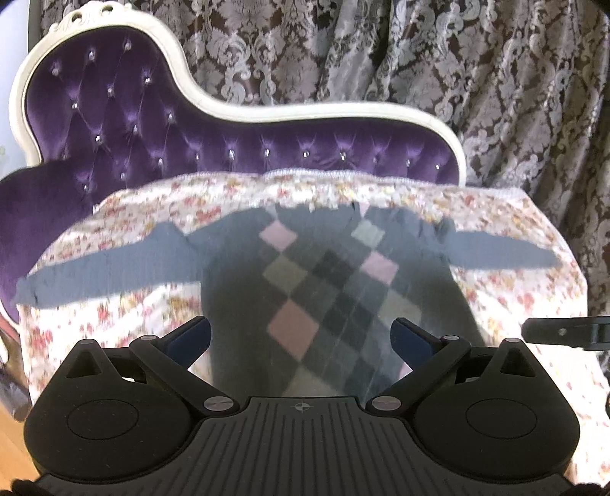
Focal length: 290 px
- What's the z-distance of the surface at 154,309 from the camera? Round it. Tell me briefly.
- The range from the camera to the surface at 154,309 is 34 centimeters.
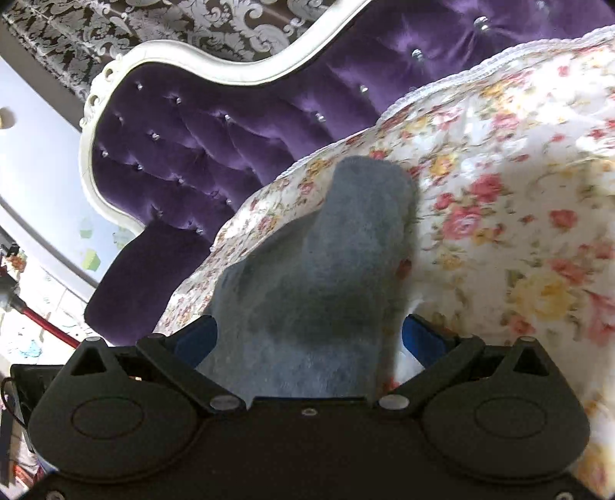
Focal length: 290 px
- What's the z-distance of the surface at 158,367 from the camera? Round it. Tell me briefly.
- The range from the camera to the surface at 158,367 is 7 centimeters.
